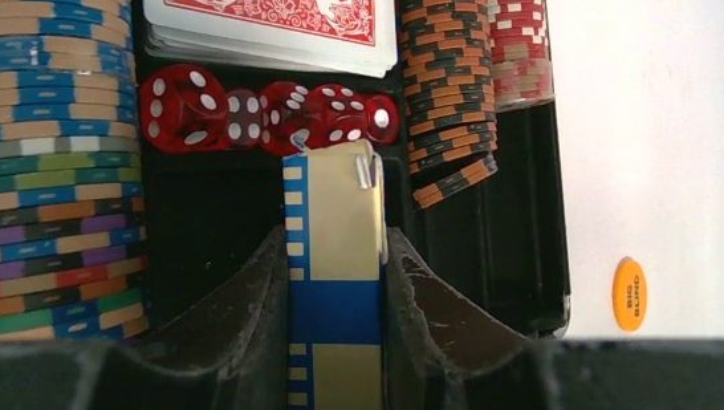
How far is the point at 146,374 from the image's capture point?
4.2 centimetres

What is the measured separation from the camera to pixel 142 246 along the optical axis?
0.424 ft

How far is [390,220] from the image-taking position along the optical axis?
210 millimetres

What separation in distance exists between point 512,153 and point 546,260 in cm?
5.4

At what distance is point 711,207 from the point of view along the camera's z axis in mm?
543

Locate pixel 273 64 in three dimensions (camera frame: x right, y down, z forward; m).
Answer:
(-0.027, -0.042, 0.169)

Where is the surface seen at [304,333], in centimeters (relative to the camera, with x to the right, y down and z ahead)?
(-1.2, 2.7, 12.4)

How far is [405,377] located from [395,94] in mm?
136

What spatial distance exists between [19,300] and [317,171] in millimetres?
65

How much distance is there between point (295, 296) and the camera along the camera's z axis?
12.5cm

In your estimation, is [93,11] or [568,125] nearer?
[93,11]

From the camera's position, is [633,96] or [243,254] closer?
[243,254]

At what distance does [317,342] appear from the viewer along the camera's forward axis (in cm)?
12.3

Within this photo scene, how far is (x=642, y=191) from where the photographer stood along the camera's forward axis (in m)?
0.432

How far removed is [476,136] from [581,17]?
21.6 cm

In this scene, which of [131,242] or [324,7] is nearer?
[131,242]

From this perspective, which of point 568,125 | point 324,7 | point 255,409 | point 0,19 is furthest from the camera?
point 568,125

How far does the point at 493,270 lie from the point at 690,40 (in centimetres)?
39.3

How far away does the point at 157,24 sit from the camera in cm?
14.1

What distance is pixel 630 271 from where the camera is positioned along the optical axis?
40.8 cm

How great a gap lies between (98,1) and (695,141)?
1.763ft

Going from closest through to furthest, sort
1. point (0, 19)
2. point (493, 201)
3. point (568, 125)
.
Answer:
point (0, 19), point (493, 201), point (568, 125)

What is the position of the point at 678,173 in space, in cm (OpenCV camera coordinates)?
(26.7, -2.7, 48.6)
